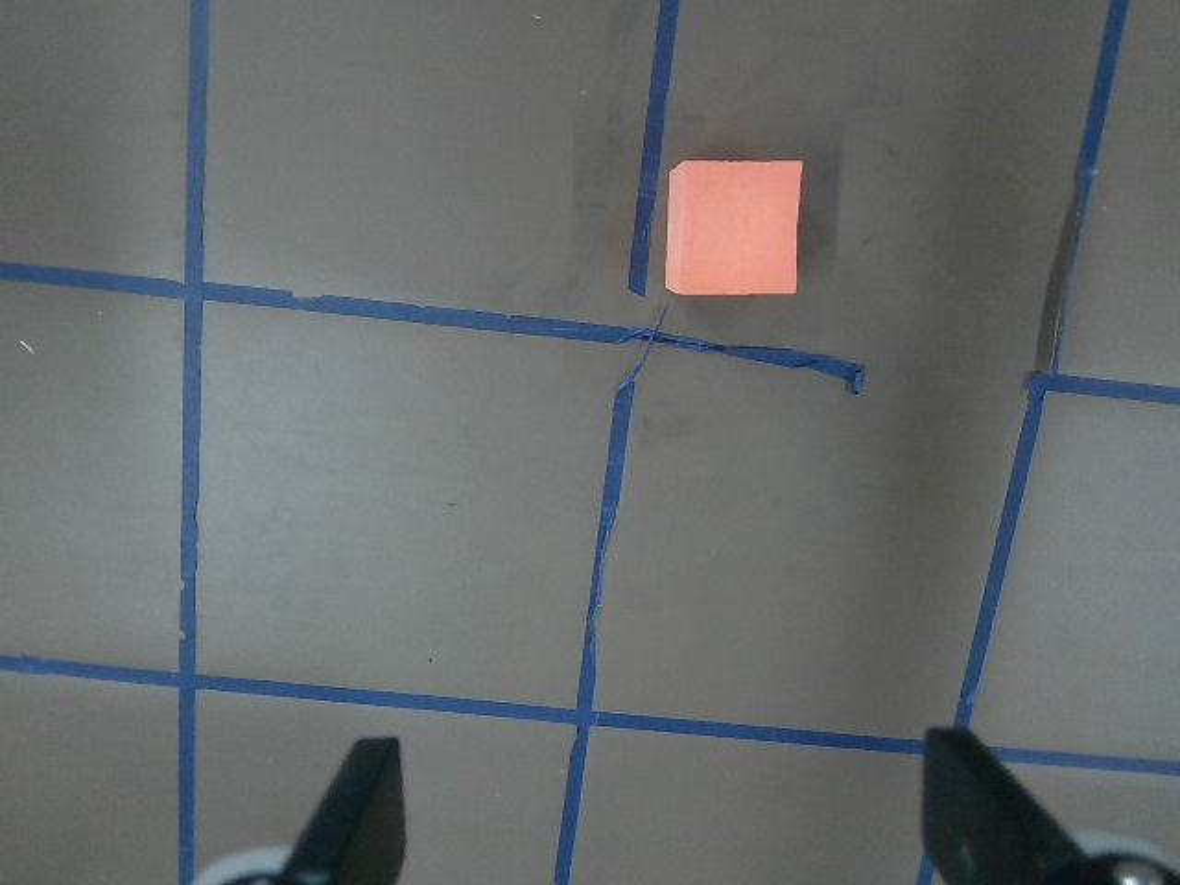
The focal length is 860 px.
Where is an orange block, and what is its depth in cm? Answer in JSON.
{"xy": [731, 207], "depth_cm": 41.4}
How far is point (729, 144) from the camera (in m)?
0.465
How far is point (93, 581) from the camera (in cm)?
50.9
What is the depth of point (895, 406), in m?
0.496
